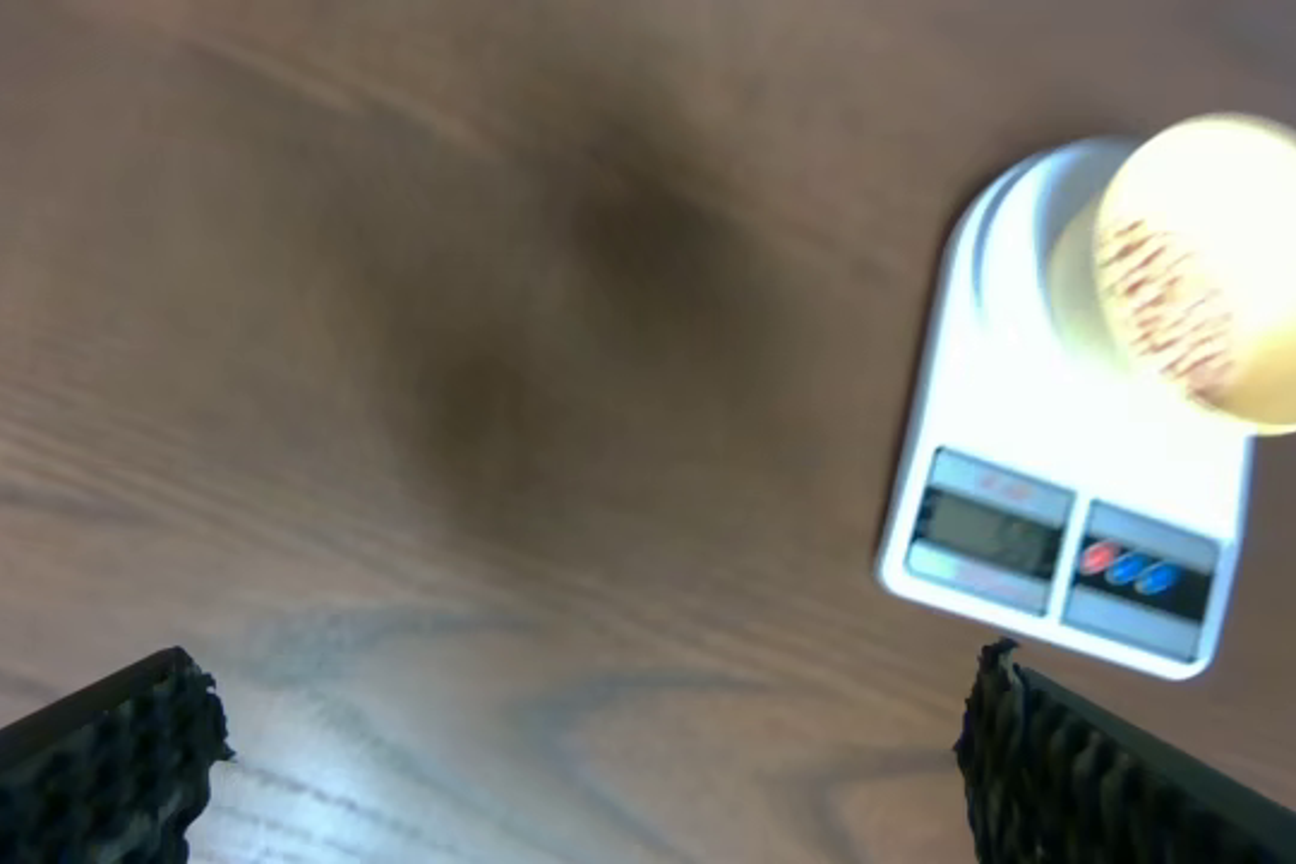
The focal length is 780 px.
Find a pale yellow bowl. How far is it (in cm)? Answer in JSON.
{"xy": [1206, 260], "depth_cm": 32.2}
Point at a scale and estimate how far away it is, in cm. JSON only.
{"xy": [1066, 514], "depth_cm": 32.3}
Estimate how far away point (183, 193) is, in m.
0.306
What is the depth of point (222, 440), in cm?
29.2
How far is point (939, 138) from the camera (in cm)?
37.1
